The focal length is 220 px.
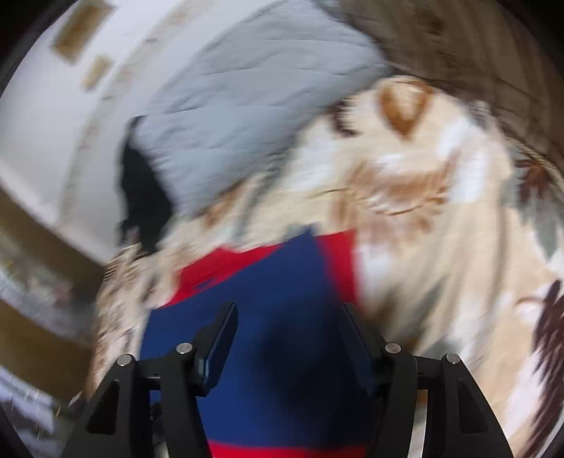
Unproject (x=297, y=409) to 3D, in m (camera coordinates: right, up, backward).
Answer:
(0.009, -0.132, -0.141)

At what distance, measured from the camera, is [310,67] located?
29.6 cm

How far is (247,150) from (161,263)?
0.354 meters

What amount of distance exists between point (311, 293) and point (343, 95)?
1.169 ft

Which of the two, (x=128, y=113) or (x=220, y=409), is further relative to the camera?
(x=128, y=113)

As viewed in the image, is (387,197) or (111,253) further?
(111,253)

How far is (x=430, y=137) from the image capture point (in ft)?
0.636

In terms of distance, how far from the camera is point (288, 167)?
0.348 m

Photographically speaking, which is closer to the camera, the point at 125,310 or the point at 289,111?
the point at 289,111

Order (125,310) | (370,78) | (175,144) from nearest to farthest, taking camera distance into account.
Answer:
1. (370,78)
2. (175,144)
3. (125,310)

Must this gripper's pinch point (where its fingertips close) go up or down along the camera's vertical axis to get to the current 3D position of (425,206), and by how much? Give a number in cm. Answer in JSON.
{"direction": "up", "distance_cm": 7.6}

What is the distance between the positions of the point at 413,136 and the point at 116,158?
3.564 ft

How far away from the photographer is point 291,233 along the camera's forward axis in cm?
27.2

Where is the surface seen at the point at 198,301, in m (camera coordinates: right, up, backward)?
(-0.127, -0.078, -0.294)

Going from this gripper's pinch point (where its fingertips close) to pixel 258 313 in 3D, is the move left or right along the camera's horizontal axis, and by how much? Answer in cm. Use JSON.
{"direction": "left", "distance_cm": 2.9}

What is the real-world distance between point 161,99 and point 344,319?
1.918 feet

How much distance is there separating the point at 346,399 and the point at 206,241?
0.358m

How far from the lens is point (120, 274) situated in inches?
25.93

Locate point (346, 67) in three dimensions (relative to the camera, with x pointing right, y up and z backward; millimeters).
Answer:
(112, 332, -285)

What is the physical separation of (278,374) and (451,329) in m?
0.144

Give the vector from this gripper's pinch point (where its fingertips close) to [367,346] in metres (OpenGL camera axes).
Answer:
(0.031, -0.003, 0.054)

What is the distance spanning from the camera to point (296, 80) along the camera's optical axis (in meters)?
0.308

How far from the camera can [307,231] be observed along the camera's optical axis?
0.240 metres

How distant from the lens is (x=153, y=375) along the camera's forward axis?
61 millimetres

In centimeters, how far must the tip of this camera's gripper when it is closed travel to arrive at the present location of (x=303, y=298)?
6.8

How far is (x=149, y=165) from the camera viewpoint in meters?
0.520

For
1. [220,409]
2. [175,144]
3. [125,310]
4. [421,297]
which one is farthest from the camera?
[125,310]
